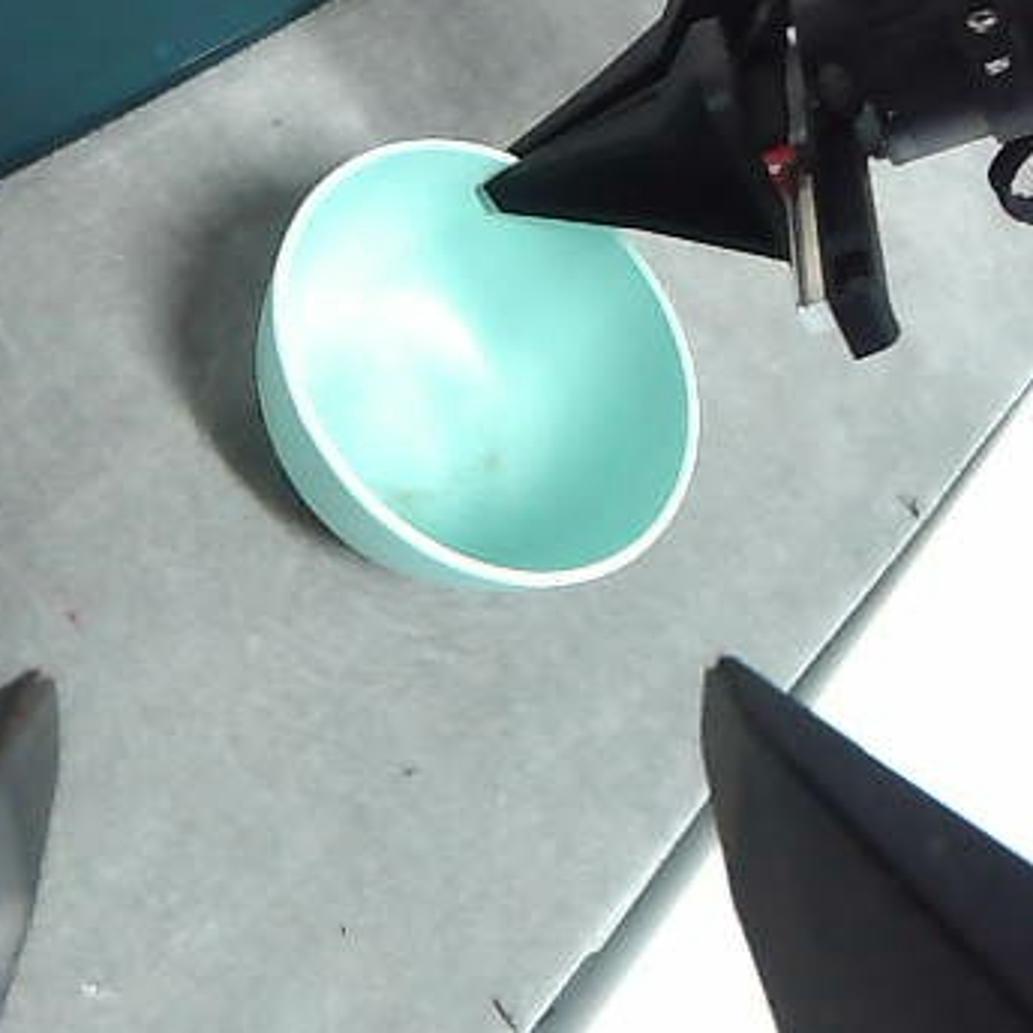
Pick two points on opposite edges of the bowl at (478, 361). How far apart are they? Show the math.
Real size ≈ 11.6 cm
Opposite edges: (256, 334), (699, 397)
Apparent size = √((699 - 256)² + (397 - 334)²) = 447 px
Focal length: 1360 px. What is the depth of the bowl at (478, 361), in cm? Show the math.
Depth = focal length · real size / apparent size = 1360 · 11.6 / 447 = 35.3 cm
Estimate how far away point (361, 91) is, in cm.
42.3
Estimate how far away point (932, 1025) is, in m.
0.081
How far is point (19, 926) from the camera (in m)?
0.111
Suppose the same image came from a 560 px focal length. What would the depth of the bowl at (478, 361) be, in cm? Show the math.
Depth = focal length · real size / apparent size = 560 · 11.6 / 447 = 14.5 cm
